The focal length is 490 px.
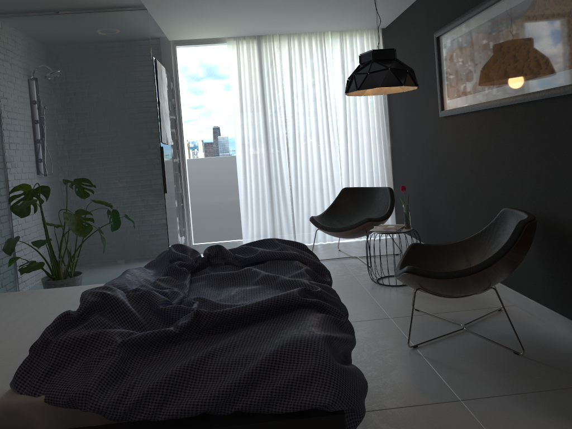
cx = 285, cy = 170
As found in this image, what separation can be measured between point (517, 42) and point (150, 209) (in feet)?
10.9

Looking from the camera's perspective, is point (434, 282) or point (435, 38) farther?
point (435, 38)

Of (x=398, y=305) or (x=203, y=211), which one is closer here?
(x=398, y=305)

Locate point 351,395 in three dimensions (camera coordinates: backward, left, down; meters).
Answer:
(-1.56, -0.21, 0.71)

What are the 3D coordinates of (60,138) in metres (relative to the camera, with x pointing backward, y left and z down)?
(-4.51, 2.07, -0.29)

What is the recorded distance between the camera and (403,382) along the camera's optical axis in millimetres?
2375

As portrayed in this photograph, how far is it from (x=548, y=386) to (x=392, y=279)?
1.94m

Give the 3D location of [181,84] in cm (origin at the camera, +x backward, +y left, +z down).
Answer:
(-581, 123, -101)

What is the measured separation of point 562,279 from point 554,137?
0.80 m

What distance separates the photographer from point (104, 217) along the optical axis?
15.0 feet

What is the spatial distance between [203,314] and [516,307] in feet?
7.78

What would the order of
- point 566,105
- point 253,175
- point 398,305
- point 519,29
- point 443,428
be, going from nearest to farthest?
point 443,428, point 566,105, point 519,29, point 398,305, point 253,175

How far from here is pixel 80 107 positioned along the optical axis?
452cm

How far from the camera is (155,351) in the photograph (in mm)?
1723

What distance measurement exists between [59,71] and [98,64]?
0.35 m

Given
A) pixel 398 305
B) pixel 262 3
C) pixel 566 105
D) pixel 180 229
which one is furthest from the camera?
pixel 180 229

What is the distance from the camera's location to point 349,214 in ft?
17.3

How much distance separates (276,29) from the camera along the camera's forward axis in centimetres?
546

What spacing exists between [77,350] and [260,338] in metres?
0.62

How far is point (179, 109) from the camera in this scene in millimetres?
5766

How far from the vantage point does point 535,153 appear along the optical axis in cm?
295

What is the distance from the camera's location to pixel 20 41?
14.6 ft

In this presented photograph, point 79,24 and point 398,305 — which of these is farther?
point 79,24
